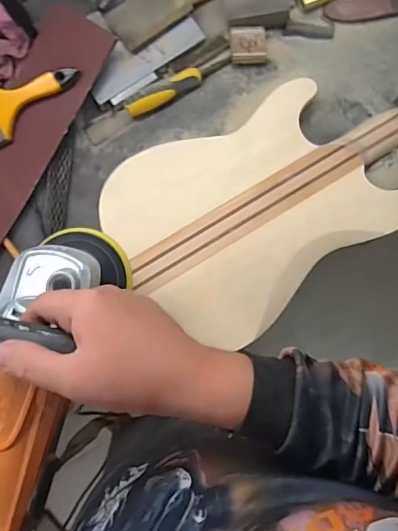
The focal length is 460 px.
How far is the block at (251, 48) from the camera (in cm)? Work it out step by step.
Edges: (248, 26), (248, 65)
True span across the view: about 6.1 cm
Span in pixels = 65 - 26 = 39 px
Distance from the camera = focal length * true span / span in pixels = 460 * 6.1 / 39 = 71.9 cm
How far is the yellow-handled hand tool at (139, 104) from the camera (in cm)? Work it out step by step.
Edges: (87, 138), (201, 72)
True span across the view: about 20.1 cm
Span in pixels = sqrt((201 - 87)^2 + (138 - 72)^2) = 132 px
Distance from the camera = focal length * true span / span in pixels = 460 * 20.1 / 132 = 70.0 cm
